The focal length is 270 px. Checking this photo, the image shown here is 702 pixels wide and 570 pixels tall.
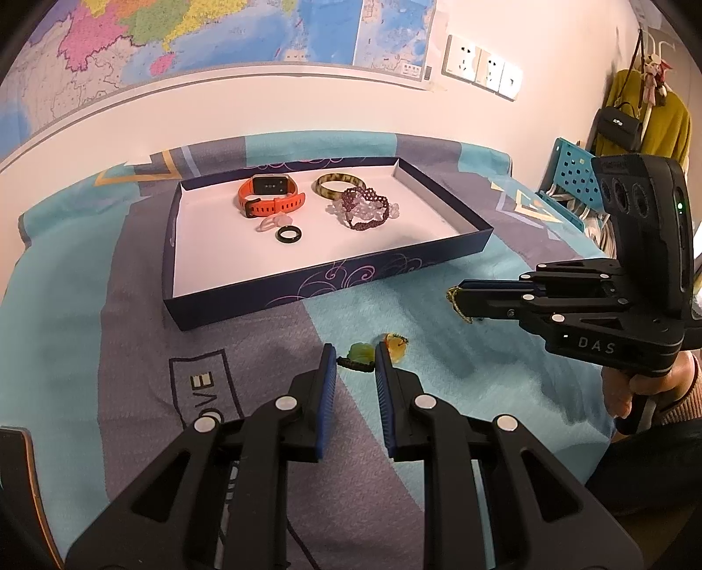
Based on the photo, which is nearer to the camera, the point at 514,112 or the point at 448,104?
the point at 448,104

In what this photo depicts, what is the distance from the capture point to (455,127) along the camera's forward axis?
464 mm

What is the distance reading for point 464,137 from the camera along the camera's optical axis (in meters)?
0.491

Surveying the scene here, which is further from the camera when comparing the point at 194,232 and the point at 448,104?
the point at 448,104

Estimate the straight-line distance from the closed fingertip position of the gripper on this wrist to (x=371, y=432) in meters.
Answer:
0.050

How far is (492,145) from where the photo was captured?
0.538 m

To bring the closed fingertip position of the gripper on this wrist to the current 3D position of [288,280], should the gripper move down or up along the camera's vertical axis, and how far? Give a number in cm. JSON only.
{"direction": "up", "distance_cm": 3.6}

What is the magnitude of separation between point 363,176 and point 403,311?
0.742ft

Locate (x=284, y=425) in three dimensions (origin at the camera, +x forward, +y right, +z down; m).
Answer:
(0.071, -0.021, 0.043)

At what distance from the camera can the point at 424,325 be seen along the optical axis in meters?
0.192

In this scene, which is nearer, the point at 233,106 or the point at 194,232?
the point at 194,232

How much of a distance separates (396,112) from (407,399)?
46.5cm

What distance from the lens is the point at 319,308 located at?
7.48 inches

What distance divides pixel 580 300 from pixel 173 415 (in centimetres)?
23.7

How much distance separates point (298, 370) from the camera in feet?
0.507

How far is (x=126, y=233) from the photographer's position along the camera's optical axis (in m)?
0.210

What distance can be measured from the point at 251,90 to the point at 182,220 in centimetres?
20.9

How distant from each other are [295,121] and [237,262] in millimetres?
265

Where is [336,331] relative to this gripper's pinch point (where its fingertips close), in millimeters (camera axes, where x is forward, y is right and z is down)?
(48, -11, -2)

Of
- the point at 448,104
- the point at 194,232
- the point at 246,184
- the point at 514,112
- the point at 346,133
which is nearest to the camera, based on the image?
the point at 194,232

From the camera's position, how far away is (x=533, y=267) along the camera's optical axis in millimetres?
269

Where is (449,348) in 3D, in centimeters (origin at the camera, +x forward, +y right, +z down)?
(18.0, 6.8, 4.7)

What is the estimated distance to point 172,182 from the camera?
0.300 meters

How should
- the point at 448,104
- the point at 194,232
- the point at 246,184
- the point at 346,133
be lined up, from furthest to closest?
the point at 448,104
the point at 346,133
the point at 246,184
the point at 194,232

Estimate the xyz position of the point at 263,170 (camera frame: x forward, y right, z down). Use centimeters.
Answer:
(28.5, -10.6, -13.1)

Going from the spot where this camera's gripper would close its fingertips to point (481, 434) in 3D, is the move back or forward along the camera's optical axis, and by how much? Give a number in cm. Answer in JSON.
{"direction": "back", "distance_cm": 6.4}

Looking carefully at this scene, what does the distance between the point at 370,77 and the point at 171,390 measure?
464mm
